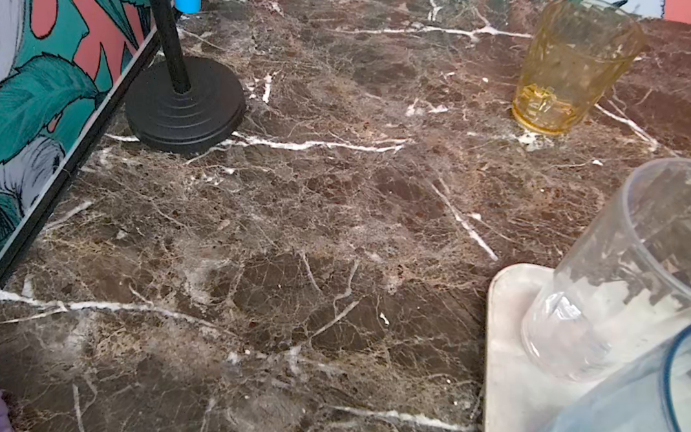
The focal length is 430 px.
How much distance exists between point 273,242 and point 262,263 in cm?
2.0

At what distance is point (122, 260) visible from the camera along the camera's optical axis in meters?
0.33

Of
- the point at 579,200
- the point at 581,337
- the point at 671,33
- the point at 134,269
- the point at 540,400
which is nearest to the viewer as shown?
the point at 581,337

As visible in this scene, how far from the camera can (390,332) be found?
0.32 m

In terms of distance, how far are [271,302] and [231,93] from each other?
207 millimetres

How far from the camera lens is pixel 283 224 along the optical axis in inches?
14.42

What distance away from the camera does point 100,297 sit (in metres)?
0.31

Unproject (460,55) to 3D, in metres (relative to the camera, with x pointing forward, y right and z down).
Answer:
(0.511, 0.125, -0.166)

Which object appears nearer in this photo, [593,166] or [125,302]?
[125,302]

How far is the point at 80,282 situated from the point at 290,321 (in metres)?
0.17

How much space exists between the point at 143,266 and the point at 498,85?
1.293 ft

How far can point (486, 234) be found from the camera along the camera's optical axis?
381 millimetres

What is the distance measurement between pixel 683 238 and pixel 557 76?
19.5 cm

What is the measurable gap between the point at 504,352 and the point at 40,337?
0.33 m

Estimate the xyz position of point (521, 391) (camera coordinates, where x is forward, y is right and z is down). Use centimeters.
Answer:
(30.6, 12.0, 11.4)

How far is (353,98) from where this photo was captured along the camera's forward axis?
1.502ft

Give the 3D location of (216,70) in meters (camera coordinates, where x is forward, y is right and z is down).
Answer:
(0.438, -0.132, -0.136)

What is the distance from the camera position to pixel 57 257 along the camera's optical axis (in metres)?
0.33

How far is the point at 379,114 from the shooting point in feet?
1.48

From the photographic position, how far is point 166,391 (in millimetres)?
283

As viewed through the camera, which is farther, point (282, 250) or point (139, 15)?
point (139, 15)

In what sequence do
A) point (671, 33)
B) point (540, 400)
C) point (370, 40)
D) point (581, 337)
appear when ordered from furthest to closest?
1. point (671, 33)
2. point (370, 40)
3. point (540, 400)
4. point (581, 337)

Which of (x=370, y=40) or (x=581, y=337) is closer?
(x=581, y=337)
